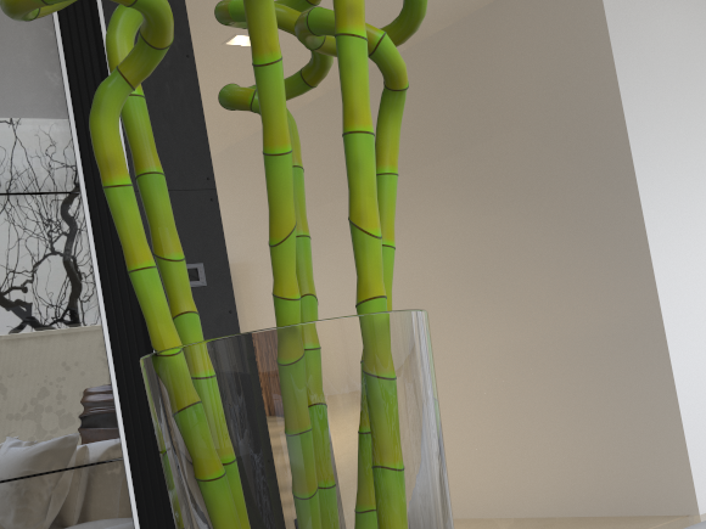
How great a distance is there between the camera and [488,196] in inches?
245

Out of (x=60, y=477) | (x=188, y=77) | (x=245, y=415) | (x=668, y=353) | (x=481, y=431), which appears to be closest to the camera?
(x=245, y=415)

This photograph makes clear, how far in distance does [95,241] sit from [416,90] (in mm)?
3811

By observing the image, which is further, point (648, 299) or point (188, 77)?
point (648, 299)

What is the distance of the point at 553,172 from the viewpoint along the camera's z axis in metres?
5.83

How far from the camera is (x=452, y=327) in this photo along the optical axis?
6.53 m

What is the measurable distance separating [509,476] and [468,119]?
6.86 feet

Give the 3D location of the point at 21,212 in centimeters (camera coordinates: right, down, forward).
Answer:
(-92, -14, 303)

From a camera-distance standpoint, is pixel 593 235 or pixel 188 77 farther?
pixel 593 235

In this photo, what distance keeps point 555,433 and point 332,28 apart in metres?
5.35

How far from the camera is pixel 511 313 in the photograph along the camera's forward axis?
20.1 ft

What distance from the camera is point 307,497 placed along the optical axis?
2.13 feet

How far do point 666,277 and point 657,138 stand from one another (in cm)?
74

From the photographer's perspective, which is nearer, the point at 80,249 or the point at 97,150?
the point at 97,150

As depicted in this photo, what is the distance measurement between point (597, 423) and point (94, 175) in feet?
11.2

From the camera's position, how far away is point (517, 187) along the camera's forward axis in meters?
6.04

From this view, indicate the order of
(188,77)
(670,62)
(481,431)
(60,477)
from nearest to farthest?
(60,477) < (188,77) < (670,62) < (481,431)

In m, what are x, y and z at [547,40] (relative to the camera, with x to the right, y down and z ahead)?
(1.04, -1.19, 5.81)

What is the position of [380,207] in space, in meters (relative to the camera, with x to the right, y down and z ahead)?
(0.02, -0.04, 0.82)

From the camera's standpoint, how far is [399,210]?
6848mm

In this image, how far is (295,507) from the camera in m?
0.65

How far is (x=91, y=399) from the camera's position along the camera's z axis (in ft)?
9.98

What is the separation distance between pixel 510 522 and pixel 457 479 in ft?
1.94
